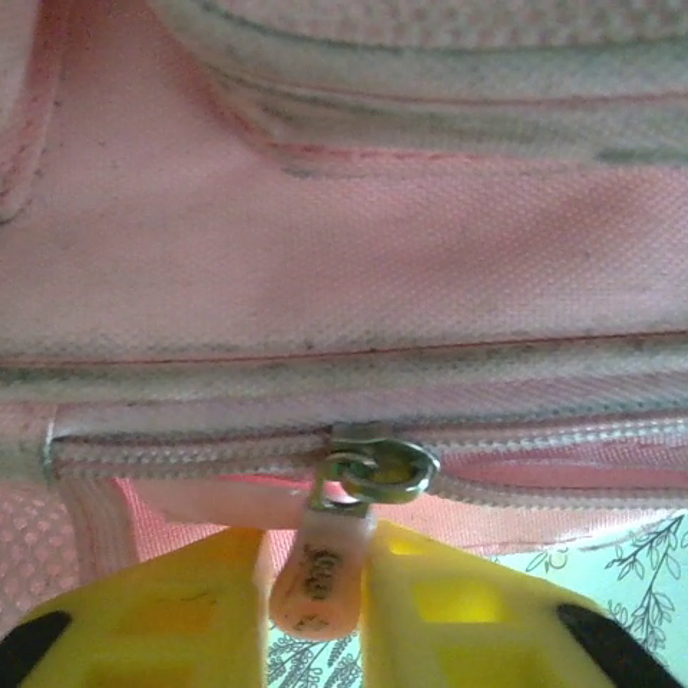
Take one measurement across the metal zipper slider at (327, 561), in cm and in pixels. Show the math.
Actual size ≈ 3.3 cm
Edges: (290, 634), (392, 438)
Apparent size = √((392 − 290)² + (634 − 438)²) = 221 px
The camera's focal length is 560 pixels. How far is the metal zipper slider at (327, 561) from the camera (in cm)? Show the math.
Distance from the camera = focal length × actual size ÷ apparent size = 560 × 3.3 ÷ 221 = 8.4 cm
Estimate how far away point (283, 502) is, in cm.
8.8
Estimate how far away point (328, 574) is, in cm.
8.2
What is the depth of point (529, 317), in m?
0.08
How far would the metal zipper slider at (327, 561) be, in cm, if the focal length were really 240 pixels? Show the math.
Distance from the camera = focal length × actual size ÷ apparent size = 240 × 3.3 ÷ 221 = 3.6 cm
